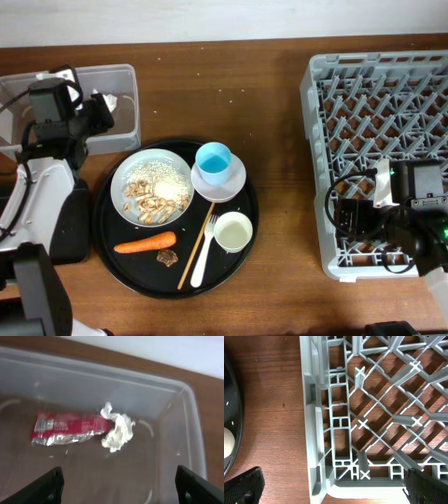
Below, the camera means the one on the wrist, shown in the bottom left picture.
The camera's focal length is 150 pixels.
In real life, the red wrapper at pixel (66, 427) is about 108 millimetres long.
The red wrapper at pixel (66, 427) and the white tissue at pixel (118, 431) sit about 82 millimetres from each other.
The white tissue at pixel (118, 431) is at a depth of 245 millimetres.
